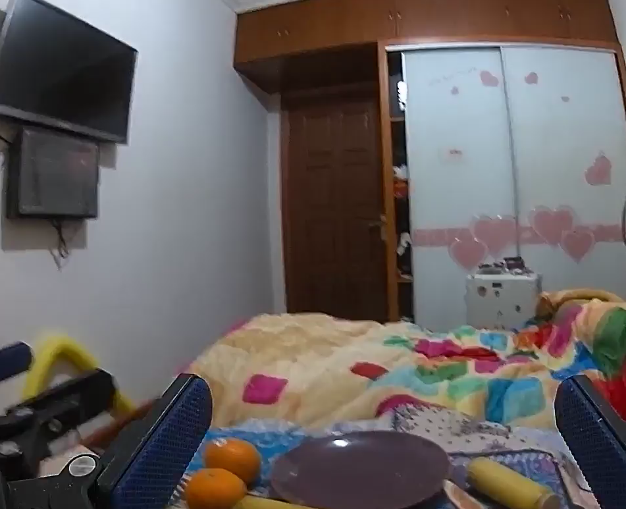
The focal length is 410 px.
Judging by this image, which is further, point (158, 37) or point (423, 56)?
point (423, 56)

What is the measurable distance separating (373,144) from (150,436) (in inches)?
117.57

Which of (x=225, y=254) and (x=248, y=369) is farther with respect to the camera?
(x=225, y=254)

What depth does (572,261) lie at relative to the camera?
6.367 ft

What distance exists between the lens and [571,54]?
189.7 centimetres

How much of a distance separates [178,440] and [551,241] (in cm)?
233.4

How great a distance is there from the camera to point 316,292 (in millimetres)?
3081

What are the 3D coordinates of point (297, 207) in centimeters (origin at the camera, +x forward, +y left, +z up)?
(312.4, 12.0, 35.7)

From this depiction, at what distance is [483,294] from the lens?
181.5cm

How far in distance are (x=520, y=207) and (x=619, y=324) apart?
1554 mm

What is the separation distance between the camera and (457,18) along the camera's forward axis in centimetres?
209.7

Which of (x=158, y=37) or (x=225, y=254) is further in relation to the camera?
(x=225, y=254)

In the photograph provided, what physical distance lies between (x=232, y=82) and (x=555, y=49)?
2106mm

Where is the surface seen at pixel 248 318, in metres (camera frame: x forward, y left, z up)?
(2.750, 0.447, -0.430)

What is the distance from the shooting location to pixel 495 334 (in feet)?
3.969

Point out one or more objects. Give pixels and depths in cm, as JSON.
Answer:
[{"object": "empty purple plate", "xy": [360, 471], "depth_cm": 41.5}]

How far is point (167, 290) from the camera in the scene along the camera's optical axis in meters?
1.943

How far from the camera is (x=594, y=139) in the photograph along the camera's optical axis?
1.881m
